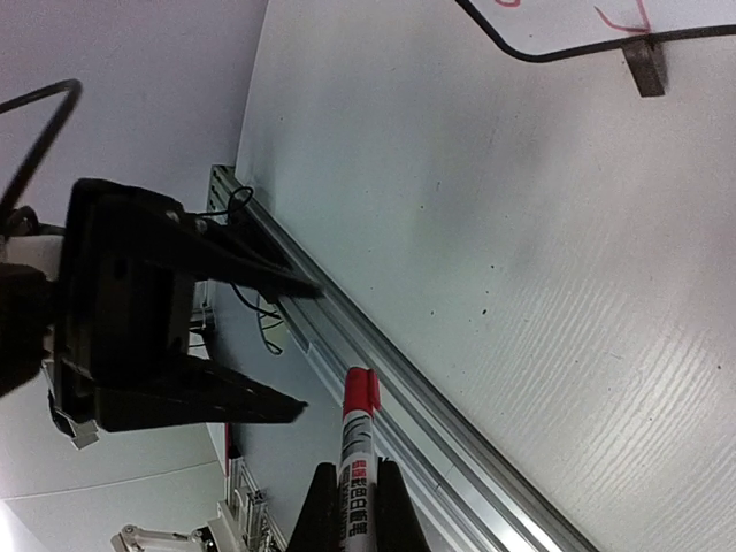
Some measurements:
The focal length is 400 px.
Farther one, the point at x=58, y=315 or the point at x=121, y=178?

point at x=121, y=178

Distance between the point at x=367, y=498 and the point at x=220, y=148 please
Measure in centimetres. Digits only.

64.8

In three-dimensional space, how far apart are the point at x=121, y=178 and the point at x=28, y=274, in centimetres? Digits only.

56.0

